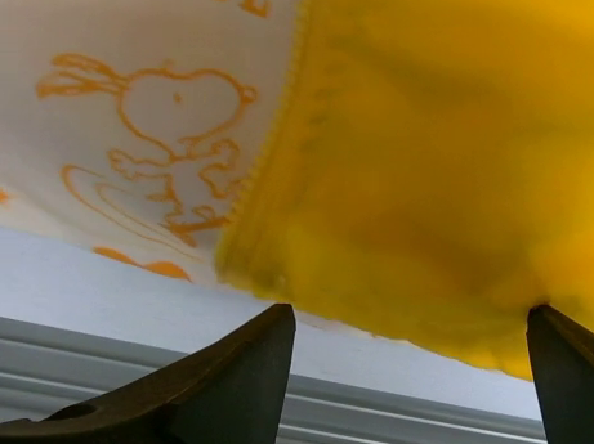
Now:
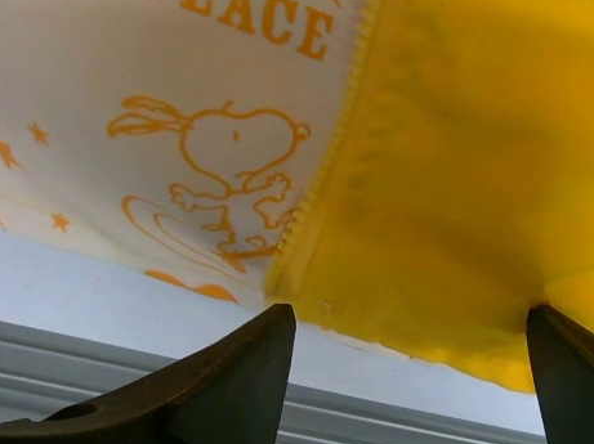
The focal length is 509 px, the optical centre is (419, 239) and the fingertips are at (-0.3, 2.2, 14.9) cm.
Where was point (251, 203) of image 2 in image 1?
[197, 171]
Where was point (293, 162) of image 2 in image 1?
[239, 127]
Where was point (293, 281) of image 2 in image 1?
[245, 254]
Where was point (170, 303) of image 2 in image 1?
[121, 282]
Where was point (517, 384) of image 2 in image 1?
[484, 361]
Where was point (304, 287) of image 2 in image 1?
[257, 262]
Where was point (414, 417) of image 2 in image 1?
[381, 399]
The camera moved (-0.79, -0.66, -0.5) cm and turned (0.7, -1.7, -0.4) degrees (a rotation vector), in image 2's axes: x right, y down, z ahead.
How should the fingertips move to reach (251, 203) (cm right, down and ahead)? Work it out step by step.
In image 1: (197, 171)
Lens distortion: small
With the camera's turn undone = (197, 171) rotated by (-0.7, 1.7, 0.4) degrees = (216, 177)
Disparity in x = 216 − 251 = -35 px
Pixels from centre = 216 − 419 = -203 px
Depth = (focal length × move right − pixels from centre × move ahead) ÷ disparity = (509 × (-0.79) − (-203) × (-0.5)) ÷ (-35) = (-402.11 − 101.5) ÷ (-35) = -503.61 ÷ (-35) = 14.4 cm
Right of the camera = (x − centre x) × depth ÷ focal length = (251 − 419) × 14.4 ÷ 509 = -4.8 cm
Down from the camera = (y − centre y) × depth ÷ focal length = (203 − 239) × 14.4 ÷ 509 = -1.0 cm
Offset = (right, down, depth) − fingertips = (-4.8, -1.0, 14.4) − (-0.3, 2.2, 14.9) = (-4.5, -3.2, -0.5) cm
If I closed now, would that point be between the fingertips? no
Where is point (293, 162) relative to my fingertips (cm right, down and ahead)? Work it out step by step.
In image 1: (239, 127)
Lens distortion: small
With the camera's turn undone = (239, 127) rotated by (-0.7, 1.7, 0.4) degrees = (257, 133)
Disparity in x = 257 − 293 = -36 px
Pixels from centre = 257 − 419 = -162 px
Depth = (focal length × move right − pixels from centre × move ahead) ÷ disparity = (509 × (-0.79) − (-162) × (-0.5)) ÷ (-36) = (-402.11 − 81) ÷ (-36) = -483.11 ÷ (-36) = 13.4 cm
Right of the camera = (x − centre x) × depth ÷ focal length = (293 − 419) × 13.4 ÷ 509 = -3.3 cm
Down from the camera = (y − centre y) × depth ÷ focal length = (162 − 239) × 13.4 ÷ 509 = -2.0 cm
Offset = (right, down, depth) − fingertips = (-3.3, -2.0, 13.4) − (-0.3, 2.2, 14.9) = (-3.0, -4.2, -1.5) cm
If I closed now, would that point be between the fingertips? no
